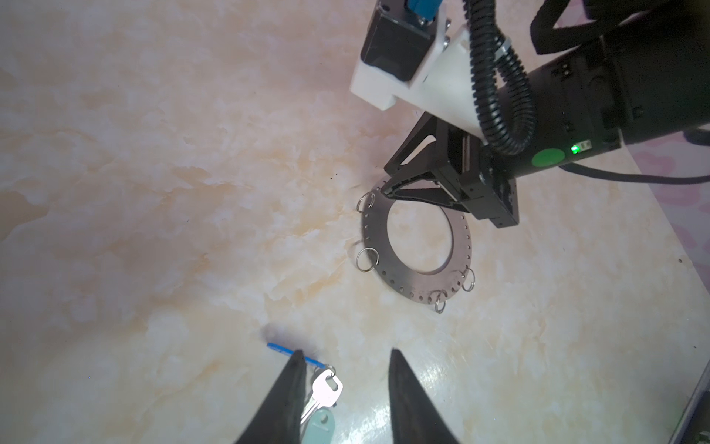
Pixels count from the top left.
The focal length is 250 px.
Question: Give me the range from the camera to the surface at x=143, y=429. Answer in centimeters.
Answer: About 16 centimeters

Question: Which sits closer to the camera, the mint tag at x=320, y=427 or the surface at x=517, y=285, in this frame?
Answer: The mint tag at x=320, y=427

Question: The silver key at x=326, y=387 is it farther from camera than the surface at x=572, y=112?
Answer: Yes

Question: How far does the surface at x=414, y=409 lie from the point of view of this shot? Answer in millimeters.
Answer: About 66 millimeters

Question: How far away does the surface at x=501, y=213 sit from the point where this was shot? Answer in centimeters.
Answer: About 17 centimeters

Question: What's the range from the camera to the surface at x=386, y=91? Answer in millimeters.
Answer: About 140 millimeters

